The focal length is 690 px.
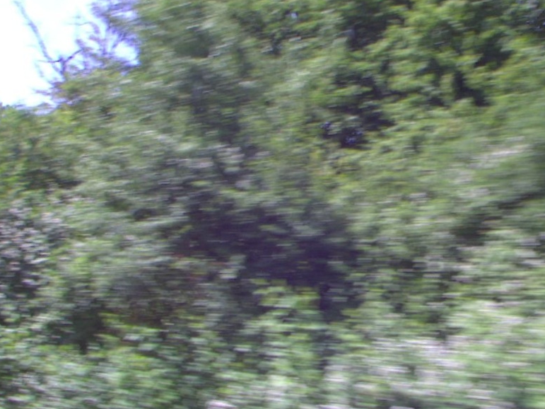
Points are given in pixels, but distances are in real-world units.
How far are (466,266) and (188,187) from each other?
4.33 metres

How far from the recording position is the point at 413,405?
6.56 meters

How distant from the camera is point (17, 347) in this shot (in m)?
10.2

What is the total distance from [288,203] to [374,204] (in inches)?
45.3

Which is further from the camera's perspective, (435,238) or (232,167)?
(232,167)

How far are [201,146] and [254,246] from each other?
159 centimetres

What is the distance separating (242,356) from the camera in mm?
9001

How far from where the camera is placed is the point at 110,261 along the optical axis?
869 centimetres

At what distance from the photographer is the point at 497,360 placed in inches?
236

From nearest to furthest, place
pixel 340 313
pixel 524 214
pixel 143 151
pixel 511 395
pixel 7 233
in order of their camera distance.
1. pixel 511 395
2. pixel 524 214
3. pixel 340 313
4. pixel 143 151
5. pixel 7 233

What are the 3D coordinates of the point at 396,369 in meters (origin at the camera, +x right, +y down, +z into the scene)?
(1.30, 1.65, 7.05)

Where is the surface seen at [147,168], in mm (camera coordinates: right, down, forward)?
(-1855, -498, 10762)

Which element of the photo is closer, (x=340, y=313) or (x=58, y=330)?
(x=340, y=313)

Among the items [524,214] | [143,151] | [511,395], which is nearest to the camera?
[511,395]

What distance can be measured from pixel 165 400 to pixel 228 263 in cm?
290

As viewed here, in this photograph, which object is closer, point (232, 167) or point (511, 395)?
point (511, 395)

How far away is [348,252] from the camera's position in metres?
9.65

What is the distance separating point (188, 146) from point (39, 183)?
16.6 feet

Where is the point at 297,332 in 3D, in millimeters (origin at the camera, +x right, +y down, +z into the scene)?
(303, 1469, 8249)

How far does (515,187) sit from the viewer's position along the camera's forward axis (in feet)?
28.7

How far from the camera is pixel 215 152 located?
9.65 metres

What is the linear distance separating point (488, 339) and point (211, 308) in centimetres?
378

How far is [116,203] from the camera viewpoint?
1139cm
